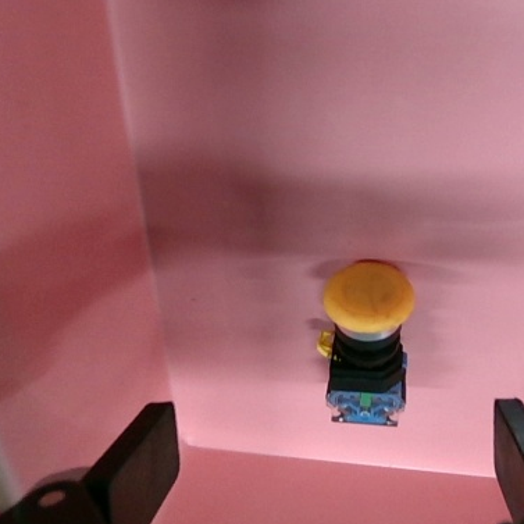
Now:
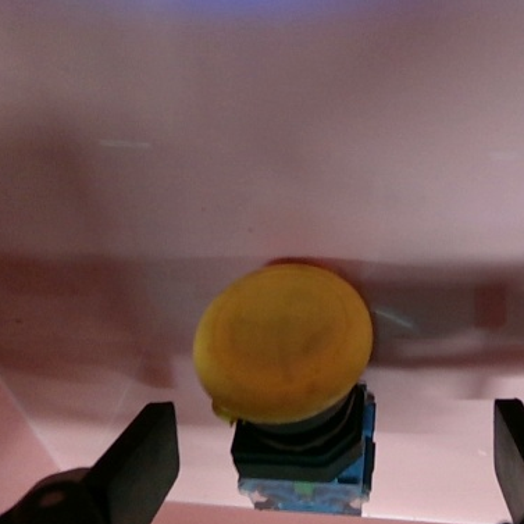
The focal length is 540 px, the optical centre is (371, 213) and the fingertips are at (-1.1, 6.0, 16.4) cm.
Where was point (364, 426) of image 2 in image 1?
[403, 365]
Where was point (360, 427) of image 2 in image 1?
[401, 361]
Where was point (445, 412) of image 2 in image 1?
[449, 369]
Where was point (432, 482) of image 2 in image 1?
[436, 432]
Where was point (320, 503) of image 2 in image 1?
[373, 415]
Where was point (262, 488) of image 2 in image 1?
[340, 401]
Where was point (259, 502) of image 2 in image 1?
[335, 416]
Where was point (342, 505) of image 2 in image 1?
[385, 417]
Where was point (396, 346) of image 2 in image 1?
[422, 323]
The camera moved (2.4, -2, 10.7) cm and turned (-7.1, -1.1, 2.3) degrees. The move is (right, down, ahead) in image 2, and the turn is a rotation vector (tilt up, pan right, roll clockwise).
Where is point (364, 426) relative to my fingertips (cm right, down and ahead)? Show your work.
Same point in image 1: (403, 365)
Lens distortion: small
Corrected for the turn = (403, 365) rotated by (7.1, 1.1, -2.3) degrees = (417, 293)
Shift in y = 293 - 426 = -133 px
Pixels from centre = 293 - 213 = 80 px
Depth = (focal length × move down - pixels from centre × move ahead) / shift = (540 × (-2) - 80 × 10.7) / (-133) = (-1080 - 856) / (-133) = -1936 / (-133) = 14.6 cm
Right of the camera = (x - centre x) × depth / focal length = (364 - 371) × 14.6 / 540 = -0.2 cm
Down from the camera = (y - centre y) × depth / focal length = (426 - 213) × 14.6 / 540 = 5.8 cm
From the fingertips = (right, down, depth) - fingertips = (-0.2, 5.8, 14.6) - (-1.1, 6.0, 16.4) = (0.9, -0.2, -1.8) cm
Between the fingers? yes
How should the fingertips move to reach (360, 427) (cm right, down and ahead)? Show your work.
Same point in image 1: (401, 361)
Lens distortion: small
Corrected for the turn = (401, 361) rotated by (7.1, 1.1, -2.3) degrees = (415, 290)
Shift in y = 290 - 427 = -137 px
Pixels from centre = 290 - 213 = 77 px
Depth = (focal length × move down - pixels from centre × move ahead) / shift = (540 × (-2) - 77 × 10.7) / (-137) = (-1080 - 823.9) / (-137) = -1903.9 / (-137) = 13.9 cm
Right of the camera = (x - centre x) × depth / focal length = (360 - 371) × 13.9 / 540 = -0.3 cm
Down from the camera = (y - centre y) × depth / focal length = (427 - 213) × 13.9 / 540 = 5.5 cm
From the fingertips = (right, down, depth) - fingertips = (-0.3, 5.5, 13.9) - (-1.1, 6.0, 16.4) = (0.8, -0.5, -2.5) cm
Between the fingers? yes
